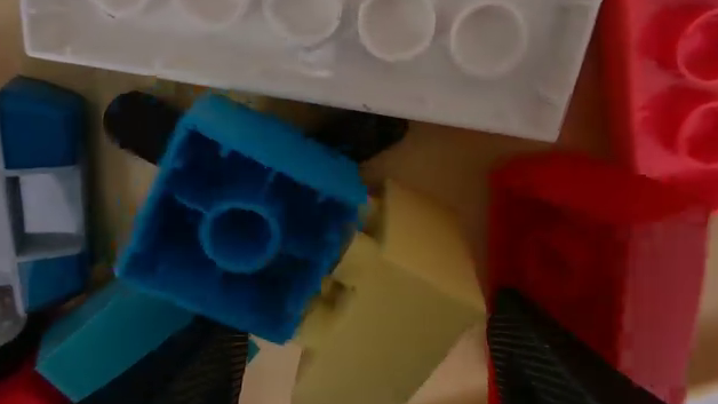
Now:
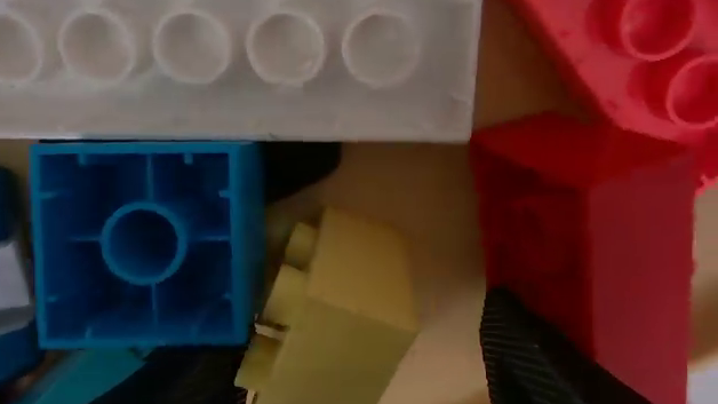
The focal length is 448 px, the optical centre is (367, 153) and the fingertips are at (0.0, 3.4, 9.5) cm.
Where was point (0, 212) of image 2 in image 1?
[70, 139]
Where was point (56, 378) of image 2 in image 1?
[99, 309]
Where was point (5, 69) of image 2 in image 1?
out of view
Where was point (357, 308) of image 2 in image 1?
[427, 278]
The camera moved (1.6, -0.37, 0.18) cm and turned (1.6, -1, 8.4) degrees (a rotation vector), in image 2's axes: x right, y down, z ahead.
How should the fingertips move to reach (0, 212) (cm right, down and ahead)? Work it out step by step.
In image 1: (70, 139)
Lens distortion: small
With the camera's turn undone = (70, 139) rotated by (-1.6, 1, -8.4) degrees = (83, 194)
Parallax in x = 83 − 0 = 83 px
Pixels from centre = 83 − 367 = -284 px
Depth = (focal length × move right − pixels from centre × move ahead) / parallax = (448 × 1.6 − (-284) × 0.18) / 83 = (716.8 − (-51.12)) / 83 = 767.92 / 83 = 9.3 cm
Right of the camera = (x − centre x) × depth / focal length = (0 − 367) × 9.3 / 448 = -7.6 cm
Down from the camera = (y − centre y) × depth / focal length = (212 − 153) × 9.3 / 448 = 1.2 cm
Offset = (right, down, depth) − fingertips = (-7.6, 1.2, 9.3) − (0.0, 3.4, 9.5) = (-7.6, -2.2, -0.2) cm
Between the fingers? no
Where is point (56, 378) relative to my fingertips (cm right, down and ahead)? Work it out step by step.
In image 1: (99, 309)
Lens distortion: small
With the camera's turn undone = (99, 309) rotated by (-1.6, 1, -8.4) degrees = (133, 359)
Parallax in x = 133 − 56 = 77 px
Pixels from centre = 133 − 367 = -234 px
Depth = (focal length × move right − pixels from centre × move ahead) / parallax = (448 × 1.6 − (-234) × 0.18) / 77 = (716.8 − (-42.12)) / 77 = 758.92 / 77 = 9.9 cm
Right of the camera = (x − centre x) × depth / focal length = (56 − 367) × 9.9 / 448 = -6.9 cm
Down from the camera = (y − centre y) × depth / focal length = (378 − 153) × 9.9 / 448 = 5.0 cm
Offset = (right, down, depth) − fingertips = (-6.9, 5.0, 9.9) − (0.0, 3.4, 9.5) = (-6.9, 1.6, 0.4) cm
Between the fingers? no
